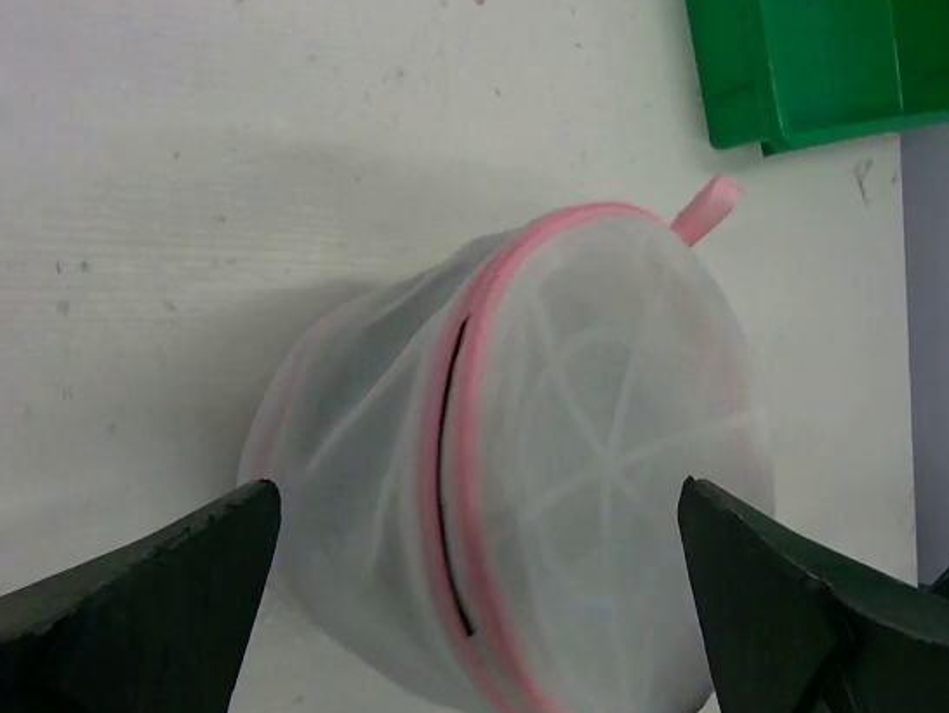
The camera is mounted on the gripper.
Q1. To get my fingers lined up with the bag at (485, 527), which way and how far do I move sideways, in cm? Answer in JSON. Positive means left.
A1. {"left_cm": 0.1}

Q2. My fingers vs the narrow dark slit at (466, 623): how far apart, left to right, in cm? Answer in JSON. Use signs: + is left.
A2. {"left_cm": 0.6}

